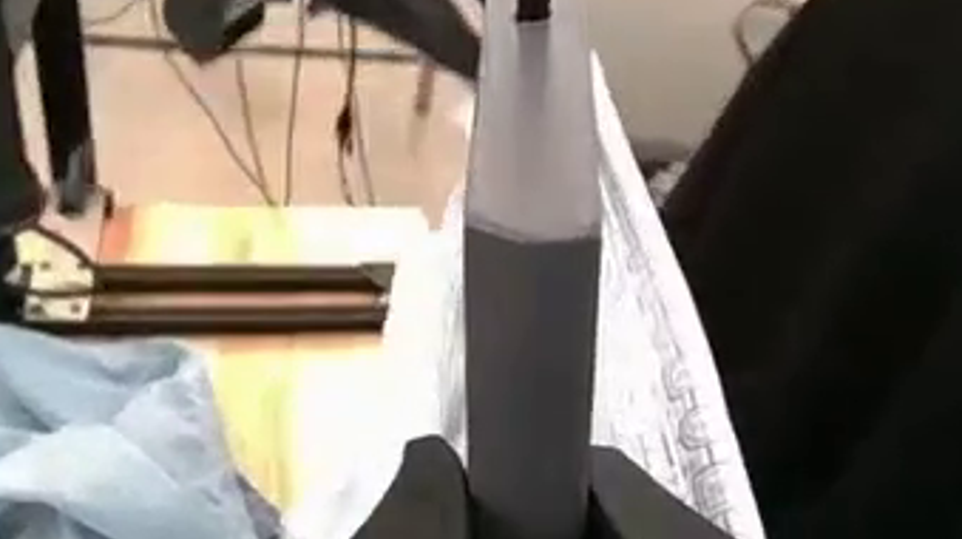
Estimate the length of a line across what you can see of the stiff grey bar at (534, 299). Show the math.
Actual size ≈ 1.1 cm
Endpoints: (467, 297), (598, 301)
Apparent size = √((598 - 467)² + (301 - 297)²) = 131 px
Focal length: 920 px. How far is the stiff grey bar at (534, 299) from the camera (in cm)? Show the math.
Depth = focal length × actual size / apparent size = 920 × 1.1 / 131 = 7.7 cm
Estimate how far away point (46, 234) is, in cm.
82.2
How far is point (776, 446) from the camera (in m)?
0.480
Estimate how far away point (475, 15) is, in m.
0.364
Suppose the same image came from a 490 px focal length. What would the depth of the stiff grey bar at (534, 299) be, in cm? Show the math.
Depth = focal length × actual size / apparent size = 490 × 1.1 / 131 = 4.1 cm
